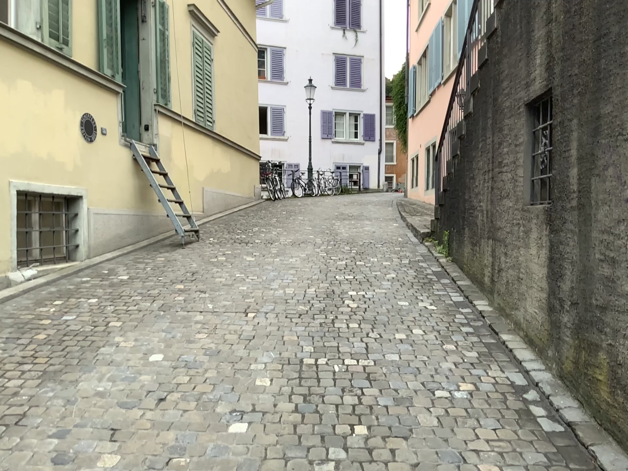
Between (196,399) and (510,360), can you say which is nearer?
(196,399)

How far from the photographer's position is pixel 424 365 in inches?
131

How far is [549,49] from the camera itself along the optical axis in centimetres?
327

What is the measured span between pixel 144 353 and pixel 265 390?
0.95m

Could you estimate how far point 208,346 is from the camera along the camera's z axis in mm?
3582

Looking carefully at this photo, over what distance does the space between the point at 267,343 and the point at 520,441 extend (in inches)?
68.9

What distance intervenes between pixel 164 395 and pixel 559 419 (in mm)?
2093

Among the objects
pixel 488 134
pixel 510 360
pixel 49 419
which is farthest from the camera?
pixel 488 134

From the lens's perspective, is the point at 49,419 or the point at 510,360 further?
the point at 510,360

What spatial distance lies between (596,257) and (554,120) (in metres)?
0.99

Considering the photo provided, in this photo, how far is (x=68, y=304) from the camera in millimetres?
4375

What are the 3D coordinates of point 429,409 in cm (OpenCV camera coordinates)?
(65, 93, 280)

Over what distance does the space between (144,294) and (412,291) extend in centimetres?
247

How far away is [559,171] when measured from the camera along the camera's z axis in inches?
122

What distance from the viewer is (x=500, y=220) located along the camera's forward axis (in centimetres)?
425

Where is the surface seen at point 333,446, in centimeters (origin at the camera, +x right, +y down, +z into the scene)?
(12, 98, 243)

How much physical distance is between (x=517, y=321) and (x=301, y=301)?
178 cm

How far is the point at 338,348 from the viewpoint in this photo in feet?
11.7

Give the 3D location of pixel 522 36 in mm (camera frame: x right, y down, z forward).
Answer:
(1546, -1439, 3775)

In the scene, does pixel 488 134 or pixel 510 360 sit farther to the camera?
pixel 488 134

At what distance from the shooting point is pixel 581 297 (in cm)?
281

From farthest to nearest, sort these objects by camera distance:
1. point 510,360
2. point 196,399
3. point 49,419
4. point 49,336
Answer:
1. point 49,336
2. point 510,360
3. point 196,399
4. point 49,419

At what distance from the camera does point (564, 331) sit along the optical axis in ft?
9.97
